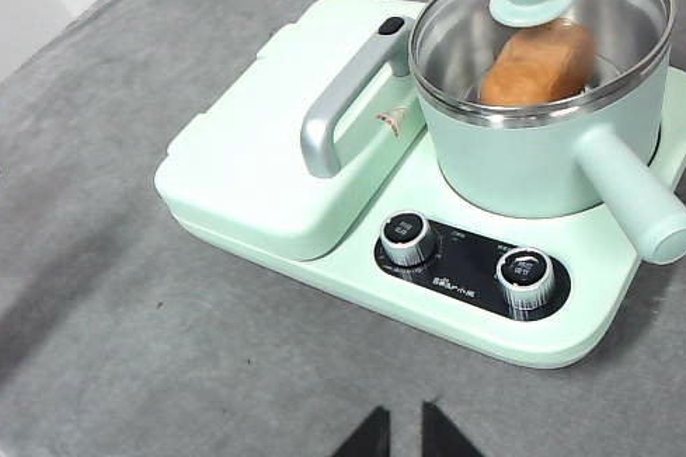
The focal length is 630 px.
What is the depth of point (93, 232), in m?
0.598
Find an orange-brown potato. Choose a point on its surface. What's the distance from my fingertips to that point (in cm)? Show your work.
Where the fingertips would meet: at (407, 427), depth ≈ 12.3 cm
Orange-brown potato: at (546, 63), depth ≈ 37.4 cm
Ahead = object depth - fingertip depth = 37.4 - 12.3 = 25.1 cm
Right of the fingertips ≈ 8.4 cm
Down from the fingertips ≈ -15.5 cm
Distance = √(ahead² + right² + down²) = √(25.1² + 8.4² + (-15.5)²) = 30.7 cm
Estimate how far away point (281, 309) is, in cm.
49.0
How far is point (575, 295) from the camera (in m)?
0.372
